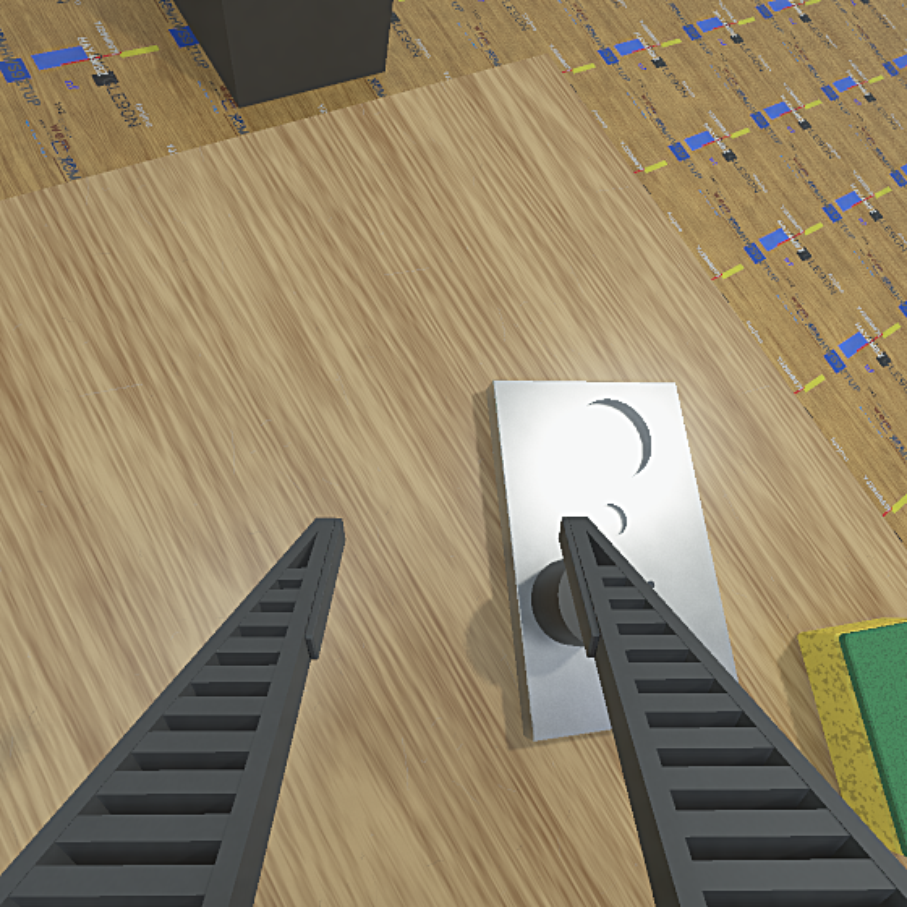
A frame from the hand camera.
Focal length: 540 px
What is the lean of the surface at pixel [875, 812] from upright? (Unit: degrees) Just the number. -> 0
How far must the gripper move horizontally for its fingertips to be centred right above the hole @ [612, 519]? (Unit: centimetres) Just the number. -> 12.9
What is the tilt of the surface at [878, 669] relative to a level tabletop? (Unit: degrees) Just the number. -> 0
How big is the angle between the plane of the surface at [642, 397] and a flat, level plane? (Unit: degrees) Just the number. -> 0
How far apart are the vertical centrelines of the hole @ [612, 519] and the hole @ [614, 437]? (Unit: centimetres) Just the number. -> 4.9
